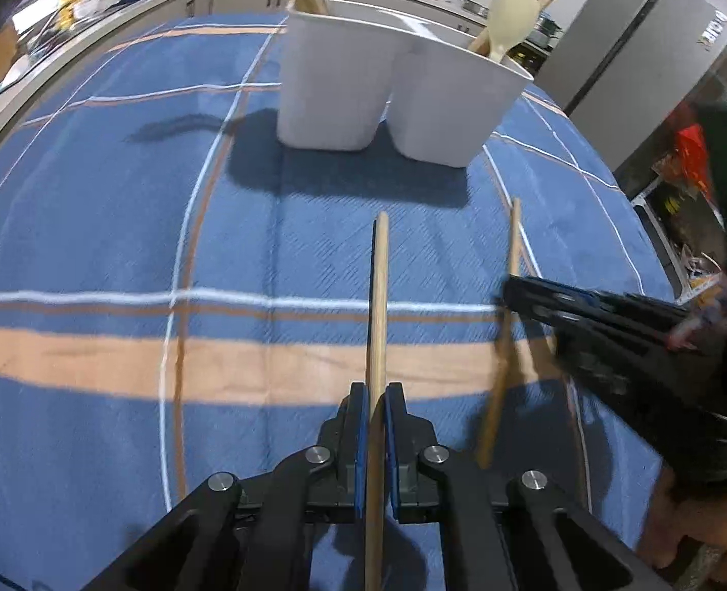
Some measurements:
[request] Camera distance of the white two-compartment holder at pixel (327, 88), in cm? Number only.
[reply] 14.8
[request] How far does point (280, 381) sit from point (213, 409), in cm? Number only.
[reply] 3.1
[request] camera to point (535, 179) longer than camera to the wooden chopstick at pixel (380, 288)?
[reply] Yes.
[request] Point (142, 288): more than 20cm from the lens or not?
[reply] No.
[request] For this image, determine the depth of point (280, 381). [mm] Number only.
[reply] 123
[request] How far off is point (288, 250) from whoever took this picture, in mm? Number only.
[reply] 153
